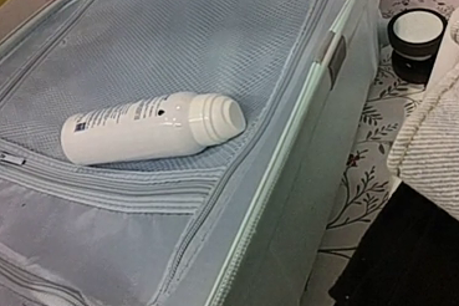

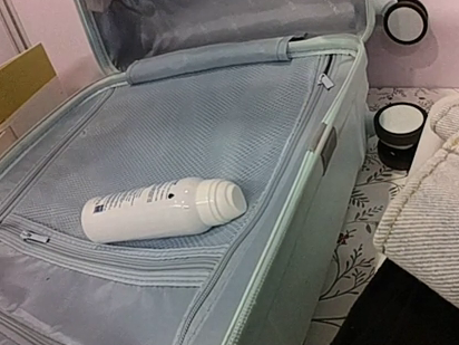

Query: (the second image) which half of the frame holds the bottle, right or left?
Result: Left
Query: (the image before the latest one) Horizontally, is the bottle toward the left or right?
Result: Left
